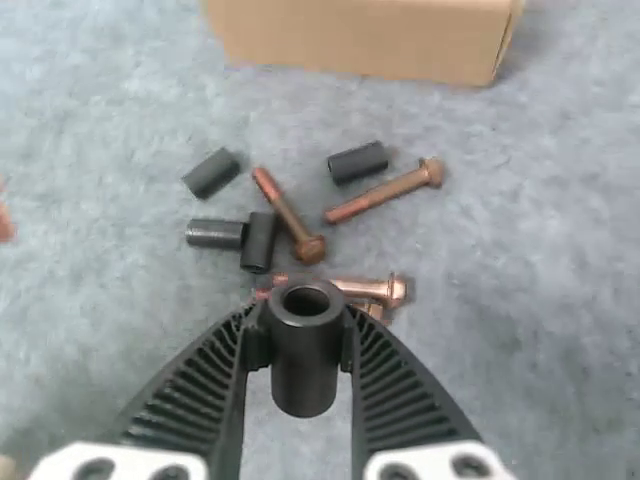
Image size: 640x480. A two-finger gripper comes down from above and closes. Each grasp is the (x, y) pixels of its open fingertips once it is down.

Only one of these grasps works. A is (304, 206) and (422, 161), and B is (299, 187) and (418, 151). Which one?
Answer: B

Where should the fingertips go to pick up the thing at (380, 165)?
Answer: [[349, 144], [368, 195]]

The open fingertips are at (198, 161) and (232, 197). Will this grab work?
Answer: Yes

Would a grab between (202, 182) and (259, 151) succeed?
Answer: No

